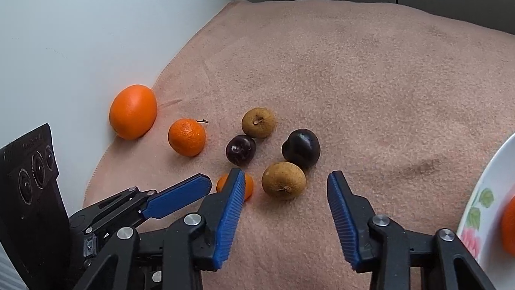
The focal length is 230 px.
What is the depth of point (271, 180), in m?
0.14
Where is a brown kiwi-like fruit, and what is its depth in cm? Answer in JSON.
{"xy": [283, 180], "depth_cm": 14.1}
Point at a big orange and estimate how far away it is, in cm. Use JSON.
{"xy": [132, 114], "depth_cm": 24.3}
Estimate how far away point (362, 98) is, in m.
0.17
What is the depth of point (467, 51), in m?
0.16
